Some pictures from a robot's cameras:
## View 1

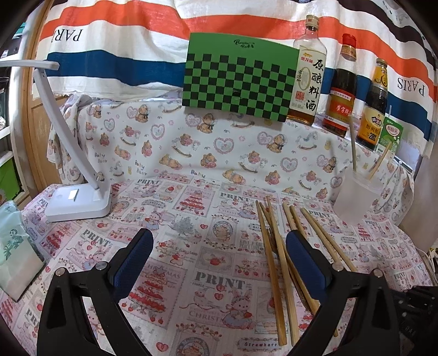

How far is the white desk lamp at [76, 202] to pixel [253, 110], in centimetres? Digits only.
31.7
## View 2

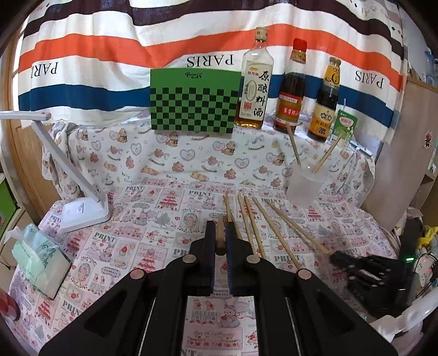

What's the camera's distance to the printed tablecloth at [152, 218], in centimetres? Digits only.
31.4
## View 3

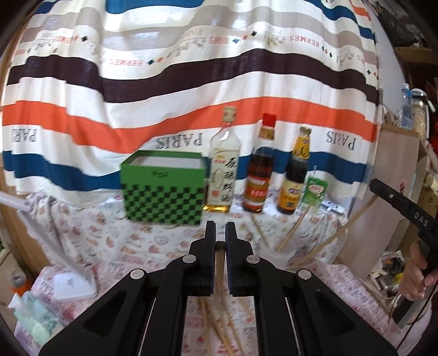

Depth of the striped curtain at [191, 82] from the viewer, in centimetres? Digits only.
31.2
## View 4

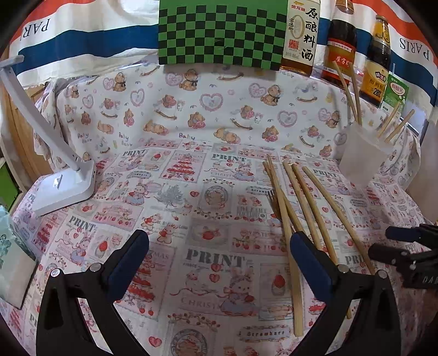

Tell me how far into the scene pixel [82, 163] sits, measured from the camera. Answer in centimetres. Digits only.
19.5
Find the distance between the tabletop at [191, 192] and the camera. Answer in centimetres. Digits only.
20.4
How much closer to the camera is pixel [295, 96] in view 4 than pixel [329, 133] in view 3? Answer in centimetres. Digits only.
18.9
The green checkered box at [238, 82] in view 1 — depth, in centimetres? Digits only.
22.2
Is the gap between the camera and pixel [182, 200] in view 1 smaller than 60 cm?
yes
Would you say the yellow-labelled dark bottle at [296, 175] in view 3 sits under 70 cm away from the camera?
yes
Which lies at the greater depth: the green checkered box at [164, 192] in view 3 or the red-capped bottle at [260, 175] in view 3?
red-capped bottle
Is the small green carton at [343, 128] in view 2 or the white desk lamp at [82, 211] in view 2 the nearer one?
white desk lamp
